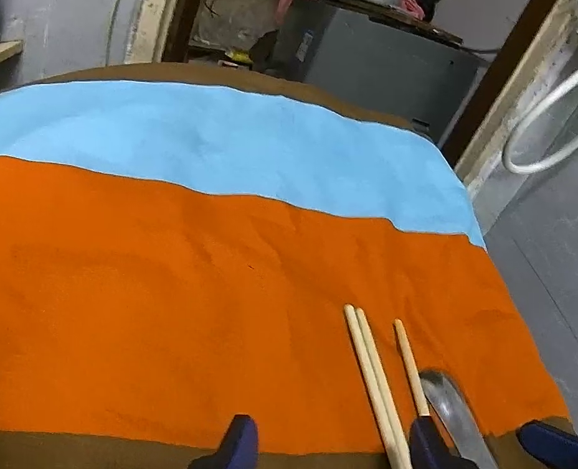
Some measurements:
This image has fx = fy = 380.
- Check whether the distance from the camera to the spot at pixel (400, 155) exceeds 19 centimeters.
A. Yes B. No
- A
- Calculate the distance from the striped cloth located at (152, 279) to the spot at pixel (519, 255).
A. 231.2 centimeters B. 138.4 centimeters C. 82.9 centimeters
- C
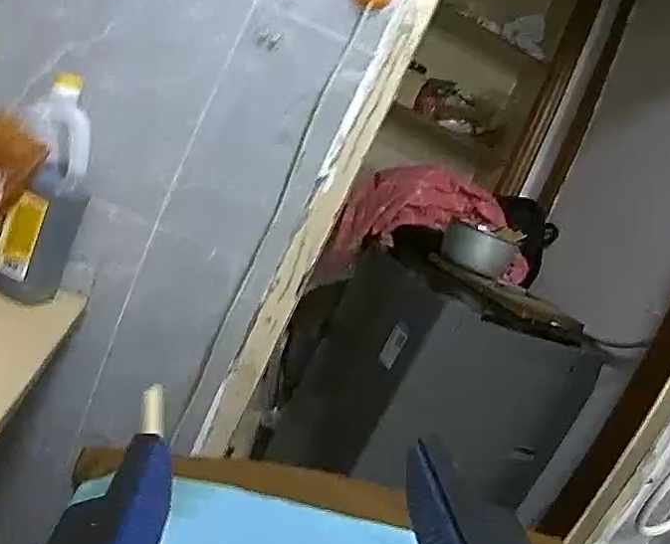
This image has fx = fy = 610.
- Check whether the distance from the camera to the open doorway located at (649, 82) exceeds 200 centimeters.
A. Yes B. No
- B
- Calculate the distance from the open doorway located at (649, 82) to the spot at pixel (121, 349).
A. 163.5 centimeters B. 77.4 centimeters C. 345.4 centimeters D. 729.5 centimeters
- A
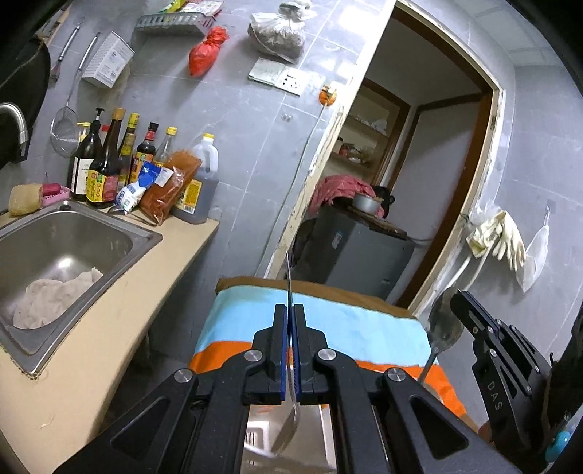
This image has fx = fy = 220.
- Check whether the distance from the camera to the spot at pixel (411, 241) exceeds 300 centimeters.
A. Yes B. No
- B
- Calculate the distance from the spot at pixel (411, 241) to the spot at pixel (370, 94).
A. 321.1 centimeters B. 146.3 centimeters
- B
